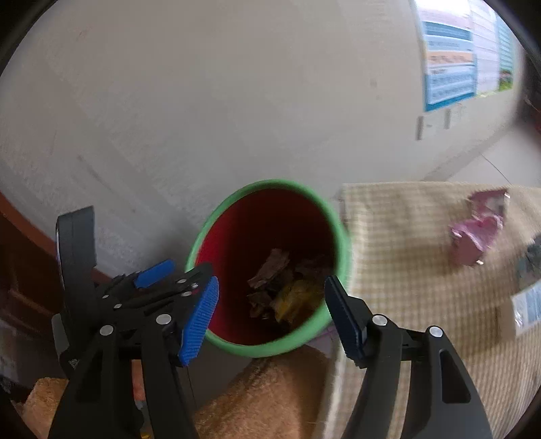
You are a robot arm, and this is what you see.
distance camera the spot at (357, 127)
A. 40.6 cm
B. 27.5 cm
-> A
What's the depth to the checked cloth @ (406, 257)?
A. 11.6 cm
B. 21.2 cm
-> B
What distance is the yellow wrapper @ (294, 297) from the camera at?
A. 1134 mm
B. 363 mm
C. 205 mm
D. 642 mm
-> B
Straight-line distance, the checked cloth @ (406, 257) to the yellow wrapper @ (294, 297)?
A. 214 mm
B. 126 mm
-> A
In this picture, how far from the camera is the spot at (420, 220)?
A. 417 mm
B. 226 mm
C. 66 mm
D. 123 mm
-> B
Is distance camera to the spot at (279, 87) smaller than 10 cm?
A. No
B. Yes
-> A
